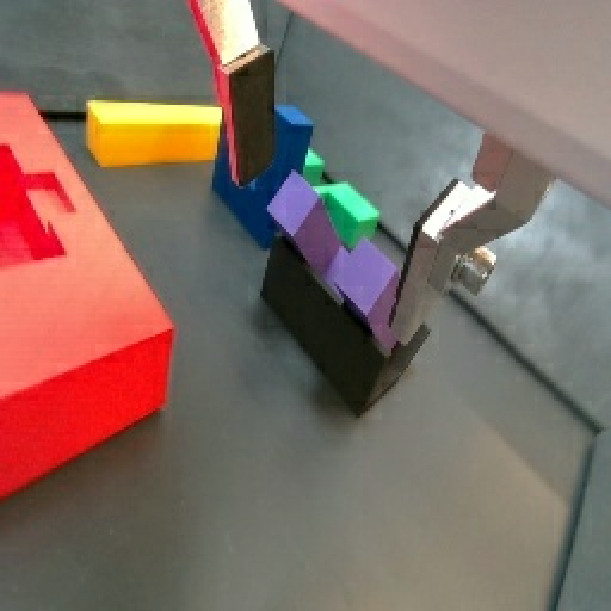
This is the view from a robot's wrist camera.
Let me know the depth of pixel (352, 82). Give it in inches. Approx. 22.8 inches.
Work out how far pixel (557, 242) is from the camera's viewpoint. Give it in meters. Approx. 0.430 meters.
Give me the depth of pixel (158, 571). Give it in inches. Approx. 7.0 inches.
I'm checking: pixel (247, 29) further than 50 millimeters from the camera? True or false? True.
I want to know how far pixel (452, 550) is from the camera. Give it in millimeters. Approx. 236 millimeters.
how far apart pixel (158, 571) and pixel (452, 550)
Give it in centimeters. Approx. 17.6 centimeters.
